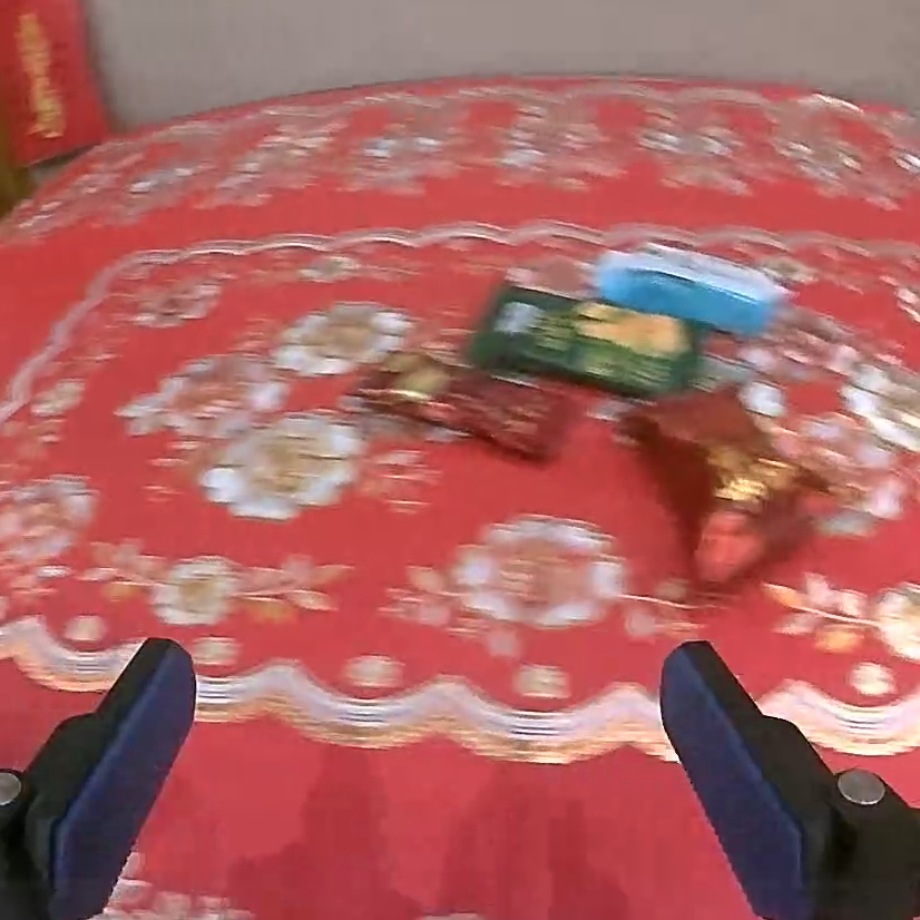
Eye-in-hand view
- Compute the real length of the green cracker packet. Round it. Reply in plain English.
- Around 4 inches long.
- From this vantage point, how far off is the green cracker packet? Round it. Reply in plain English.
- It's roughly 11 inches from the lens.
